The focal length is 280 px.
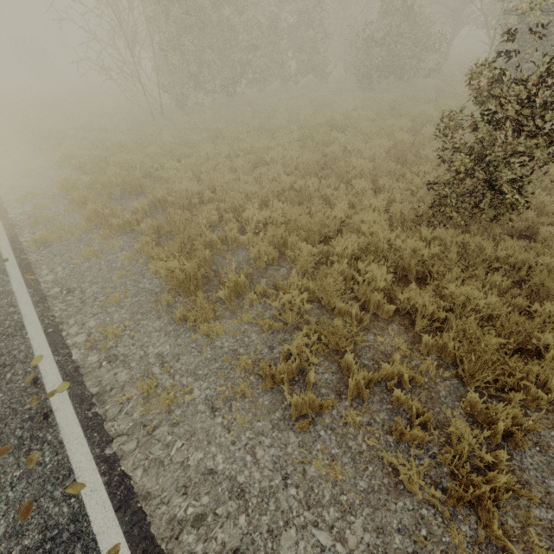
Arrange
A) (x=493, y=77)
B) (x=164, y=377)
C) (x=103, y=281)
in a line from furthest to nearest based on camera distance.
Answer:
1. (x=103, y=281)
2. (x=493, y=77)
3. (x=164, y=377)

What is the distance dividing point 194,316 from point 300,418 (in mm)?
1909

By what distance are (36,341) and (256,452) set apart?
3.41 m

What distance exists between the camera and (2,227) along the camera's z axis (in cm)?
652

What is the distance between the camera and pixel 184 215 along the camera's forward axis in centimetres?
591

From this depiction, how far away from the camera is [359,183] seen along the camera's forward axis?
6.89 meters

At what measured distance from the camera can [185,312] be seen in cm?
398

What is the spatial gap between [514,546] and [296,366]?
2190 mm

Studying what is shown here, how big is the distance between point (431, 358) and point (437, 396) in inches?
20.0

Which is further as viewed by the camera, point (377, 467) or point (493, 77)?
point (493, 77)

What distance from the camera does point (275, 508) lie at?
95.2 inches

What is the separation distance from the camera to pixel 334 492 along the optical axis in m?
2.47

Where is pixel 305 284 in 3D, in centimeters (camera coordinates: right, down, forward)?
(42, 11, 410)

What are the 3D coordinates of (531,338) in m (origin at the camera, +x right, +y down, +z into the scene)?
(3.17, 0.76, 3.45)

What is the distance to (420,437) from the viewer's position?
258cm

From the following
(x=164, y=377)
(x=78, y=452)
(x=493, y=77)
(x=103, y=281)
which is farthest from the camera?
(x=103, y=281)

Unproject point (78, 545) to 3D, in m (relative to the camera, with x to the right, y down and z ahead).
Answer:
(-1.58, 2.14, 2.21)

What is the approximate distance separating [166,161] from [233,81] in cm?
860

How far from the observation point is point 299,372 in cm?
336

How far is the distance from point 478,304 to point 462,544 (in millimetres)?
2616

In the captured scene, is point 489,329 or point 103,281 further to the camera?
point 103,281

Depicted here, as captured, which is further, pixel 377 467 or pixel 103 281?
pixel 103 281

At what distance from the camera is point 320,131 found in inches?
364
